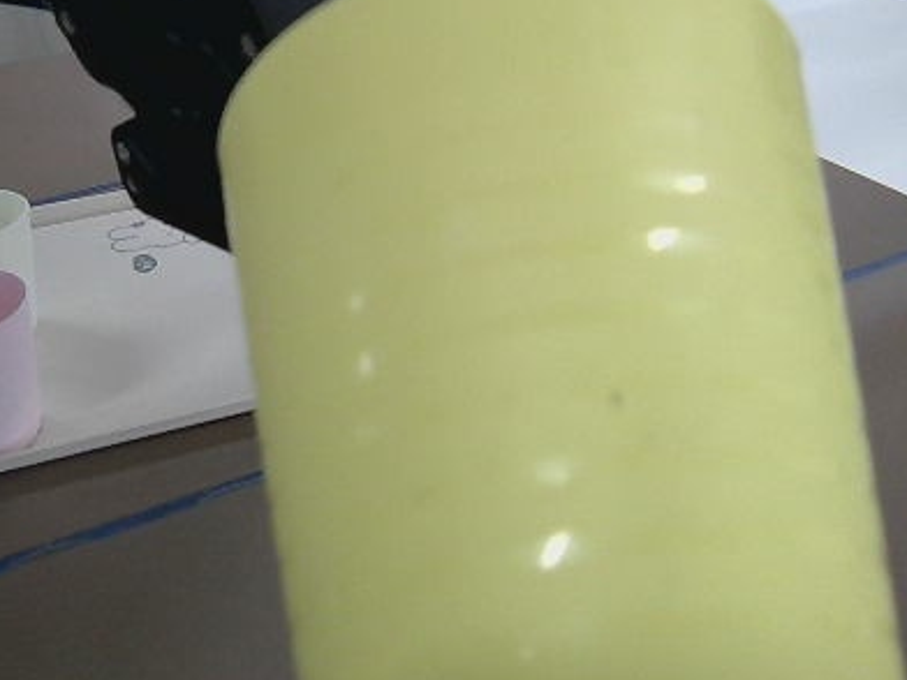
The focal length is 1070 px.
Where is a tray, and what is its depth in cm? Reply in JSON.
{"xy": [144, 357], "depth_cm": 64.0}
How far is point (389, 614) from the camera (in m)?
0.120
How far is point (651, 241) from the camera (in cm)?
12.7
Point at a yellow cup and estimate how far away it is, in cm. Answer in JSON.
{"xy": [570, 461], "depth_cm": 11.8}
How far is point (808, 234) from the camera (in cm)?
14.7
